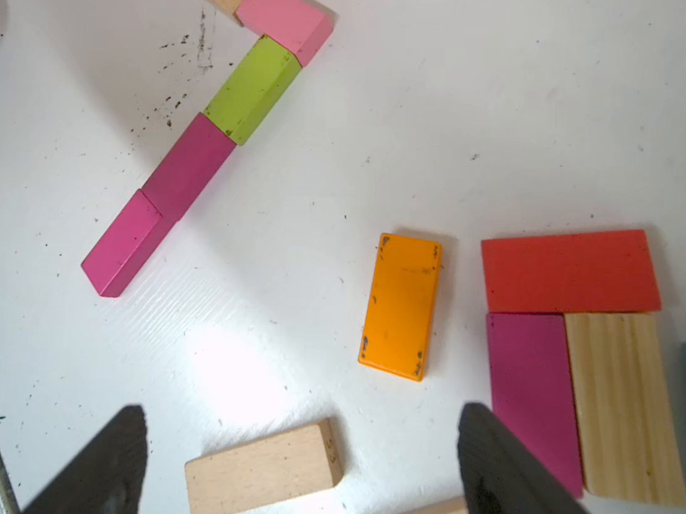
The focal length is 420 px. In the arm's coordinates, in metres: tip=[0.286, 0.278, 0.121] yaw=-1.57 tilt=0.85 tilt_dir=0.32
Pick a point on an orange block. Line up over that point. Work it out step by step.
Orange block: pixel (396, 334)
Spot straight below the gripper: (376, 391)
Gap right in the image: about 0.012 m
Gap up in the image: about 0.023 m
Image right, in the arm's axes = (cos(yaw), sin(yaw)) = (cos(-1.57), sin(-1.57)) = (0.001, -1.000)
Image up, in the arm's axes = (-sin(yaw), cos(yaw)) = (1.000, 0.001)
Move = gap right * image right + gap up * image up = 0.012 * (0.001, -1.000) + 0.023 * (1.000, 0.001) = (0.023, -0.012) m
Goal = tip + move = (0.286, 0.278) + (0.023, -0.012) = (0.309, 0.266) m
Length of the move = sqrt(0.023^2 + (-0.012)^2) = 0.026 m
Already lined up (within 0.02 m)? 0.026 >= 0.02, so no
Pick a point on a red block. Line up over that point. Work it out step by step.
Red block: pixel (591, 272)
Spot straight below the gripper: (376, 391)
Gap right in the image: about 0.090 m
Gap up in the image: about 0.045 m
Image right, in the arm's axes = (cos(yaw), sin(yaw)) = (cos(-1.57), sin(-1.57)) = (0.001, -1.000)
Image up, in the arm's axes = (-sin(yaw), cos(yaw)) = (1.000, 0.001)
Move = gap right * image right + gap up * image up = 0.090 * (0.001, -1.000) + 0.045 * (1.000, 0.001) = (0.045, -0.090) m
Goal = tip + move = (0.286, 0.278) + (0.045, -0.090) = (0.331, 0.188) m
Length of the move = sqrt(0.045^2 + (-0.090)^2) = 0.101 m
Already lined up (within 0.02 m)? 0.101 >= 0.02, so no
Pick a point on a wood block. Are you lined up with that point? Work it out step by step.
Wood block: pixel (284, 467)
Spot straight below the gripper: (376, 391)
Gap right in the image: about -0.042 m
Gap up in the image: about -0.030 m
Image right, in the arm's axes = (cos(yaw), sin(yaw)) = (cos(-1.57), sin(-1.57)) = (0.001, -1.000)
Image up, in the arm's axes = (-sin(yaw), cos(yaw)) = (1.000, 0.001)
Move = gap right * image right + gap up * image up = -0.042 * (0.001, -1.000) + (-0.030) * (1.000, 0.001) = (-0.030, 0.042) m
Goal = tip + move = (0.286, 0.278) + (-0.030, 0.042) = (0.256, 0.320) m
Length of the move = sqrt((-0.030)^2 + 0.042^2) = 0.052 m
Lined up (within 0.02 m)? 0.052 >= 0.02, so no
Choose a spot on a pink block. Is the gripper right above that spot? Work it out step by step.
Pink block: pixel (271, 11)
Spot straight below the gripper: (376, 391)
Gap right in the image: about -0.050 m
Gap up in the image: about 0.204 m
Image right, in the arm's axes = (cos(yaw), sin(yaw)) = (cos(-1.57), sin(-1.57)) = (0.001, -1.000)
Image up, in the arm's axes = (-sin(yaw), cos(yaw)) = (1.000, 0.001)
Move = gap right * image right + gap up * image up = -0.050 * (0.001, -1.000) + 0.204 * (1.000, 0.001) = (0.204, 0.050) m
Goal = tip + move = (0.286, 0.278) + (0.204, 0.050) = (0.490, 0.328) m
Length of the move = sqrt(0.204^2 + 0.050^2) = 0.210 m
Lined up (within 0.02 m)? 0.210 >= 0.02, so no
